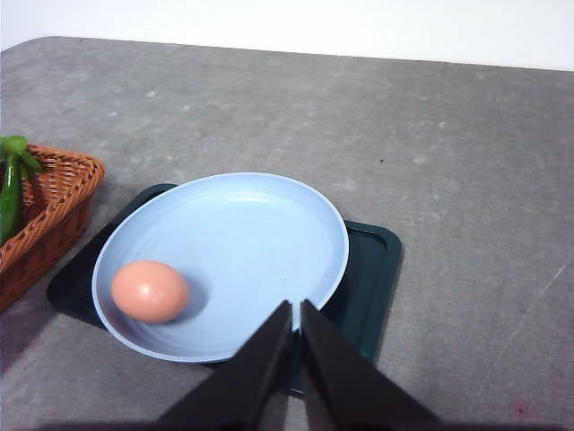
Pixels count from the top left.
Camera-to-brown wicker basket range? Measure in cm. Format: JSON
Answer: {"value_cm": 33.1}
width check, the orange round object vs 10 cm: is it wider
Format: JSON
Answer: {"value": false}
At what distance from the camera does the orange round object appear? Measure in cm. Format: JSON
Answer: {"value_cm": 27.9}
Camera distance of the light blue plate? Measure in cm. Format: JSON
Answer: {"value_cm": 35.9}
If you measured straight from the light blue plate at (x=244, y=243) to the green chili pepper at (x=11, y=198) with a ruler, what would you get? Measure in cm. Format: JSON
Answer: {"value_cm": 21.0}
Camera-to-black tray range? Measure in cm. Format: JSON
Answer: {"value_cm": 30.8}
